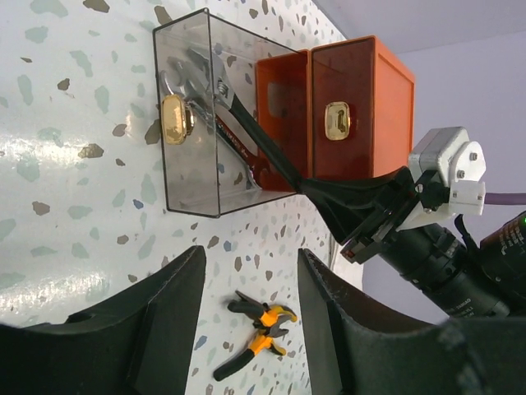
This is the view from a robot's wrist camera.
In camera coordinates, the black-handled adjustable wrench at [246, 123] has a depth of 32.2 centimeters.
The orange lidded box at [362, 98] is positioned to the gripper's right.
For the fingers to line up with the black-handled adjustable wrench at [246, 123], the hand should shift 1.2 centimeters left.
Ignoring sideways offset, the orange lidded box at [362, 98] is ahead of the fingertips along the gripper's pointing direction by 21.5 centimeters.
